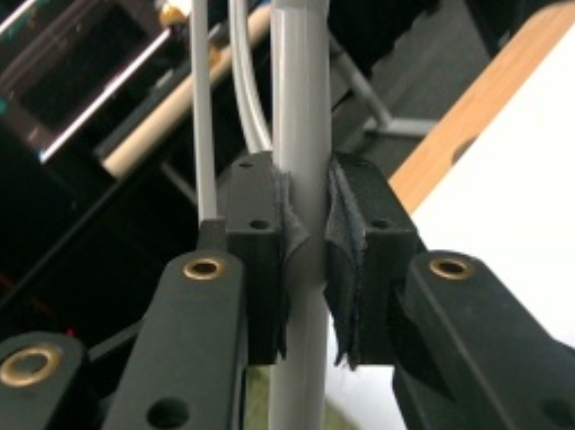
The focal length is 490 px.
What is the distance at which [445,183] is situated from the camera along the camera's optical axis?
484mm

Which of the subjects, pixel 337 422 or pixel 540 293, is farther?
pixel 337 422

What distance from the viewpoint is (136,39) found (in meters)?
1.55

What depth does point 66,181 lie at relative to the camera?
4.880 ft

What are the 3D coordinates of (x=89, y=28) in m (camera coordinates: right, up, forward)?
(-0.616, 0.580, 1.487)

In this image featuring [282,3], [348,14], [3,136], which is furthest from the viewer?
[348,14]

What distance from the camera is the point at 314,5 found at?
4.21 inches

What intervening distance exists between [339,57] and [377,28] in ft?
2.01

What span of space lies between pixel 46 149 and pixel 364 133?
3.924 feet

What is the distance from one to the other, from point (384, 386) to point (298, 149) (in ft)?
1.00

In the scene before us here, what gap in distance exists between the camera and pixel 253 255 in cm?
8.2

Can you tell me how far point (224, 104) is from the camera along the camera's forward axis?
5.792 ft

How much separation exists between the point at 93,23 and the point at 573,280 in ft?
5.06

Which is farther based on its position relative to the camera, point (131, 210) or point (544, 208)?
point (131, 210)

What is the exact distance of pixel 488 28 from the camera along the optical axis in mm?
1416

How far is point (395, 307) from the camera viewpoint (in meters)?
0.08

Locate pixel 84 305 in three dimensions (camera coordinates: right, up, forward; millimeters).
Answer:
(-684, -304, 1618)

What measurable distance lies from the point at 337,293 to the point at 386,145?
5.966 feet

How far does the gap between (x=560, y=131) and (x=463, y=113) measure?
15.0 cm

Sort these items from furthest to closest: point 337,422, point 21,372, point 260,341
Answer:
1. point 337,422
2. point 260,341
3. point 21,372

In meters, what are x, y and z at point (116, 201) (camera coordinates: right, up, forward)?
(-0.377, 0.030, 1.062)

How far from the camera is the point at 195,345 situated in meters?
0.06

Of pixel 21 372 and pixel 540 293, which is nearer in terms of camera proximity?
pixel 21 372
